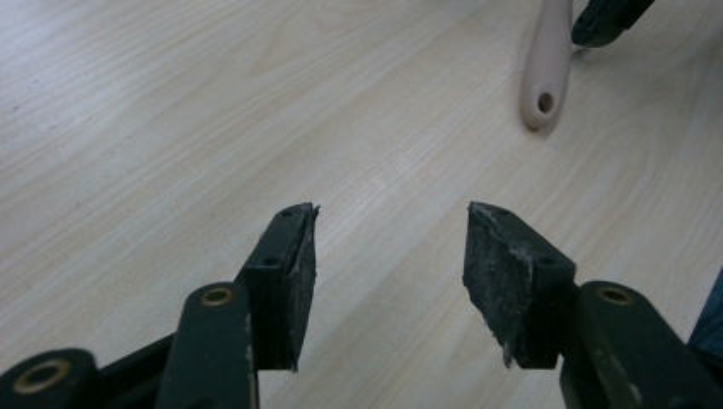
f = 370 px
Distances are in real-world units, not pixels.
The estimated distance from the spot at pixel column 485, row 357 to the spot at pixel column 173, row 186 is 14.7 centimeters.
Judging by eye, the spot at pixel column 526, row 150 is 19.1 centimeters from the camera.
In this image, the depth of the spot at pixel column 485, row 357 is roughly 13.9 centimeters.
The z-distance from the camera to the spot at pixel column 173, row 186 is 16.3 centimeters.
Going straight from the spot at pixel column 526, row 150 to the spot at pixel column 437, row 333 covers 10.8 centimeters.
